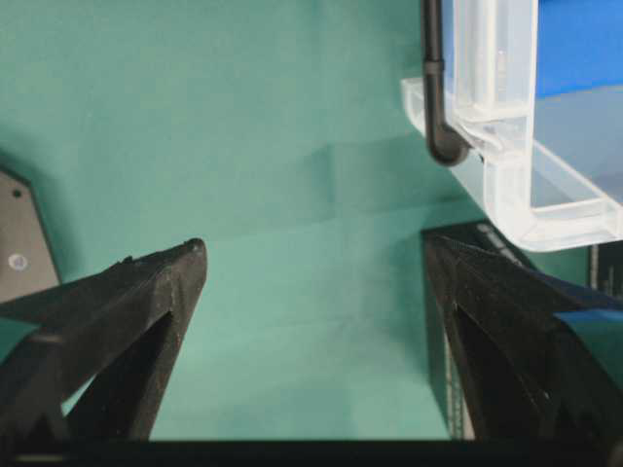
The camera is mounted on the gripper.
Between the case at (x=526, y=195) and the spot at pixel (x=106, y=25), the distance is 245 mm.
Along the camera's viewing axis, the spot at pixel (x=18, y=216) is 369 mm out.
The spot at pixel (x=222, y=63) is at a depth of 363 mm.
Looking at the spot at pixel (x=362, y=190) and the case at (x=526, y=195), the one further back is the spot at pixel (x=362, y=190).
